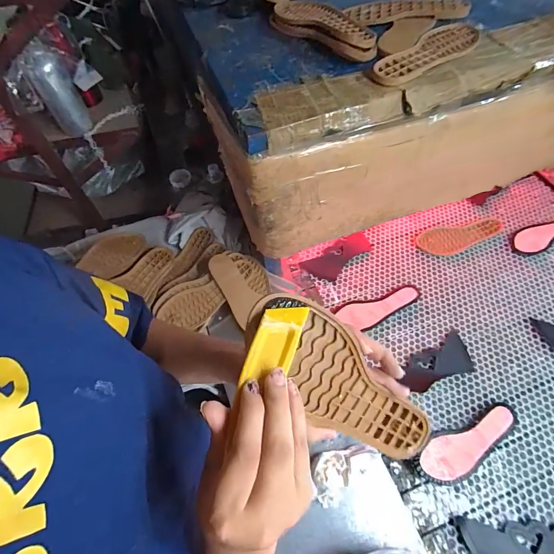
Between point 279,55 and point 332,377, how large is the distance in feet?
1.959

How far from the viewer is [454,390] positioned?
0.674 meters

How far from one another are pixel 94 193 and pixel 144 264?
591 millimetres

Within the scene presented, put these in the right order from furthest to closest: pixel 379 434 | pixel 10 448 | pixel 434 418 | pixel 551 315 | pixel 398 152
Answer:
1. pixel 551 315
2. pixel 434 418
3. pixel 398 152
4. pixel 379 434
5. pixel 10 448

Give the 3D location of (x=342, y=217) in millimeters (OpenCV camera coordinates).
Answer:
(141, -127, 683)

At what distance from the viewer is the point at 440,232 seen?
88.9 centimetres

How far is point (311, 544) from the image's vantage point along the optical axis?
0.523m

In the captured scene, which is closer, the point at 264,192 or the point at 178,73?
the point at 264,192

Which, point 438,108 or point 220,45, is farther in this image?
point 220,45

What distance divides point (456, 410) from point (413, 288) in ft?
0.938

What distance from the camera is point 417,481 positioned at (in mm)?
590

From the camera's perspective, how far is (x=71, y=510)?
0.597 feet

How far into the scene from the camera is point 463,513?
22.02 inches

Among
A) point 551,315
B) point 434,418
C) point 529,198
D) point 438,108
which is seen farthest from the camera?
point 529,198

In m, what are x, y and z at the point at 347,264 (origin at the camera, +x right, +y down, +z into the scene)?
(0.188, -0.034, 0.851)

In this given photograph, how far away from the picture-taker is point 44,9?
2.101 ft

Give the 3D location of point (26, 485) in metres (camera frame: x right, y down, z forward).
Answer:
(-0.135, 0.112, 0.171)

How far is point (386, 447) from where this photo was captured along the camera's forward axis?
1.087ft

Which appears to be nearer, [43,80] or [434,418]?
[434,418]

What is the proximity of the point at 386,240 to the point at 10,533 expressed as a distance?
883 millimetres

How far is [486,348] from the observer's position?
2.350 feet

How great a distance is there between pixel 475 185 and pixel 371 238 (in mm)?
270

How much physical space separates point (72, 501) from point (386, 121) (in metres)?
0.594
